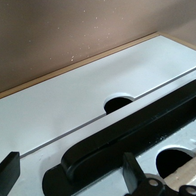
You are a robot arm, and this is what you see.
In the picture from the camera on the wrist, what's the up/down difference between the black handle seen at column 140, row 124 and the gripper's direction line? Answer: A correction of 1.2in up.
